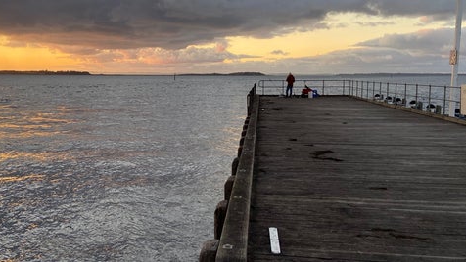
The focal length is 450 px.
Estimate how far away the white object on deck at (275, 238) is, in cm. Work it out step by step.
Edges: (273, 226), (276, 254)
True span ≈ 24.0 cm
Apparent span = √((276 - 273)² + (254 - 226)²) = 28 px
Distance = focal length × true span / apparent span = 450 × 24.0 / 28 = 385.7 cm
